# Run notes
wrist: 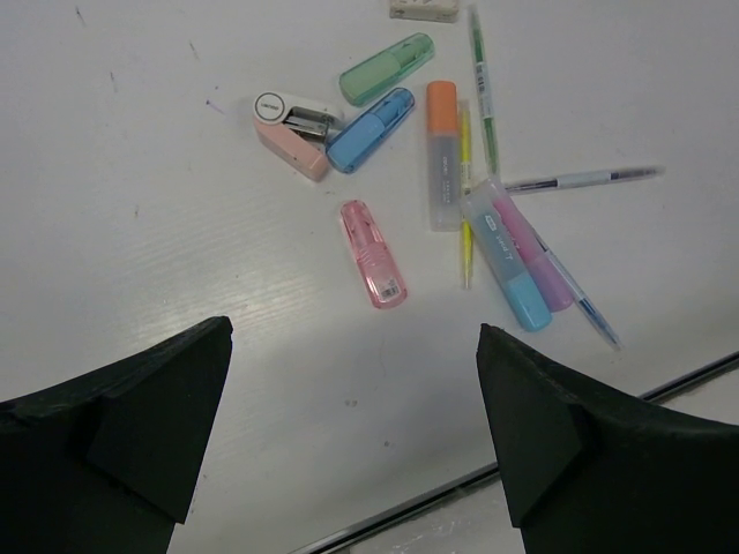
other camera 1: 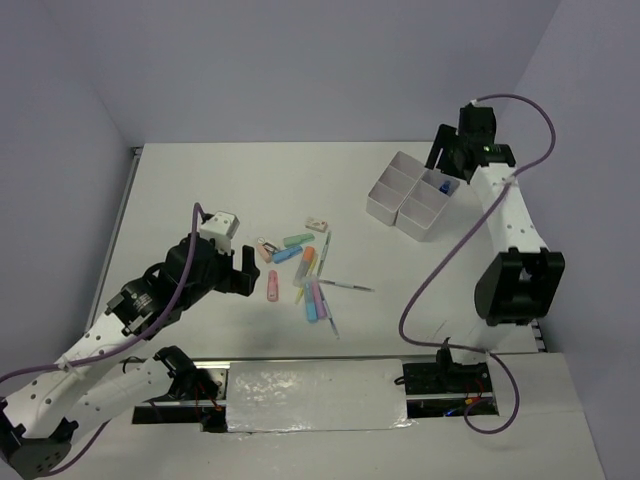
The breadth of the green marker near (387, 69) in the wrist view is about 26 millimetres.
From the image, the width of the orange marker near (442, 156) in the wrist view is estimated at 24 millimetres.
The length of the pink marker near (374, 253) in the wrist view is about 85 millimetres.
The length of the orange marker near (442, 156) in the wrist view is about 117 millimetres.
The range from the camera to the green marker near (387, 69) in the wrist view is 352 millimetres.
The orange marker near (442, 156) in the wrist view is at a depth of 349 millimetres.
